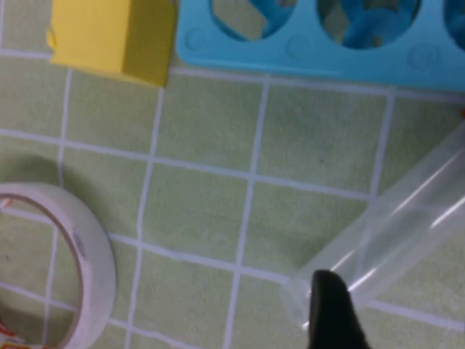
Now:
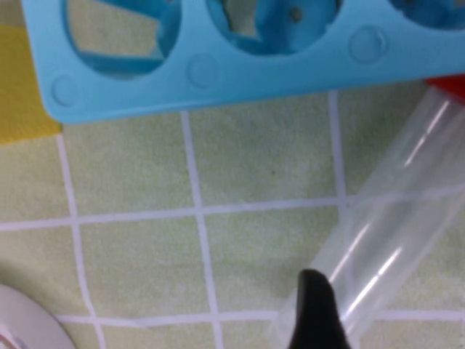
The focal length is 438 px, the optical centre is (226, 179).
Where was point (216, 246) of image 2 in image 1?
[257, 210]
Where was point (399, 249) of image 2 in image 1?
[409, 252]
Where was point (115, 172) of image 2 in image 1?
[195, 128]
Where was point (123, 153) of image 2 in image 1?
[206, 114]
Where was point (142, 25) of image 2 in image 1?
[254, 18]
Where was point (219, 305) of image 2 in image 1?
[244, 259]
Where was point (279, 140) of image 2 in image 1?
[334, 136]
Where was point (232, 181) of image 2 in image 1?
[286, 159]
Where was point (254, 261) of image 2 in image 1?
[284, 230]
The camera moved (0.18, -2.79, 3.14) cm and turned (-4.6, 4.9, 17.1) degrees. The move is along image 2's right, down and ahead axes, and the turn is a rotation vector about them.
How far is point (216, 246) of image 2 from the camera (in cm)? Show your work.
Same point in image 1: (257, 210)
Lens distortion: small
With the camera's turn undone = (257, 210) rotated by (4.6, -4.9, -17.1) degrees = (223, 170)
Parallax in y = 170 - 246 = -76 px
Pixels from centre = 170 - 179 = -9 px
Depth = (focal length * move down - pixels from centre * move ahead) / parallax = (438 * (-2.79) - (-9) * 3.14) / (-76) = (-1222.02 - (-28.26)) / (-76) = -1193.76 / (-76) = 15.7 cm
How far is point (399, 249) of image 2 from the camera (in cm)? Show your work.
Same point in image 1: (409, 252)
Lens distortion: small
With the camera's turn undone = (409, 252) rotated by (4.6, -4.9, -17.1) degrees = (374, 166)
Parallax in y = 166 - 249 = -83 px
Pixels from centre = 166 - 179 = -13 px
Depth = (focal length * move down - pixels from centre * move ahead) / parallax = (438 * (-2.79) - (-13) * 3.14) / (-83) = (-1222.02 - (-40.82)) / (-83) = -1181.2 / (-83) = 14.2 cm
